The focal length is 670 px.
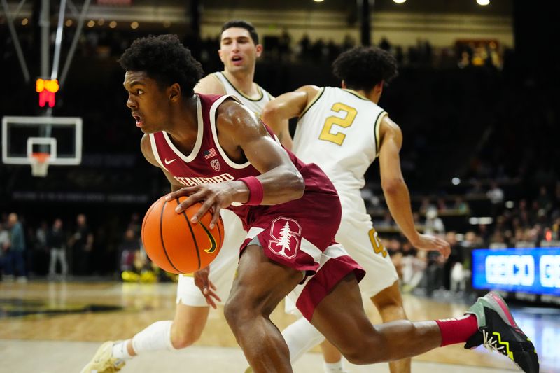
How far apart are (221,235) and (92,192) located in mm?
17160

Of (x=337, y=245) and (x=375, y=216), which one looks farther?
(x=375, y=216)

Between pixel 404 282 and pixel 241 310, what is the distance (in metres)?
11.5

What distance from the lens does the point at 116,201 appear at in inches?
752

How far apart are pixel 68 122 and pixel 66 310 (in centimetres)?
582

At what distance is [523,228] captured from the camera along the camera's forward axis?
42.2ft

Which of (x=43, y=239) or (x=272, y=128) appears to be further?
(x=43, y=239)

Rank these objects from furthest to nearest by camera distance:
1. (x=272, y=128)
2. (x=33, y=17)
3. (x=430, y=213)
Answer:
(x=33, y=17), (x=430, y=213), (x=272, y=128)

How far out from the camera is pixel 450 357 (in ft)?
17.1

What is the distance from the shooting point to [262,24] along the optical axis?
24.4m

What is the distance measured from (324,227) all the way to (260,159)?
1.59 ft

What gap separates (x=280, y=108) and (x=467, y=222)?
12324mm

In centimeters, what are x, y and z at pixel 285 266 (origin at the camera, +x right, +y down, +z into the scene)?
(2, 33, 272)

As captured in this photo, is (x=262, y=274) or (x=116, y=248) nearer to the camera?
(x=262, y=274)

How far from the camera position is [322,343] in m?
4.03

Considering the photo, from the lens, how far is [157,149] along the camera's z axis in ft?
9.85

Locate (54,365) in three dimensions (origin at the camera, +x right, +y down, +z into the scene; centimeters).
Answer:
(-154, 123, 457)

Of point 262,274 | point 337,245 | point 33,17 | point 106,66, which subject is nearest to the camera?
point 262,274

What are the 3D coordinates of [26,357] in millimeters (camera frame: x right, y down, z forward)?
(-1847, 1249, 4855)

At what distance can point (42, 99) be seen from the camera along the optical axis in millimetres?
12656

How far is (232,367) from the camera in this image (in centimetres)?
471

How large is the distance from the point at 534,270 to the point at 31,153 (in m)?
9.94

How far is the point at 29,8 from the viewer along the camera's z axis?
22484 mm
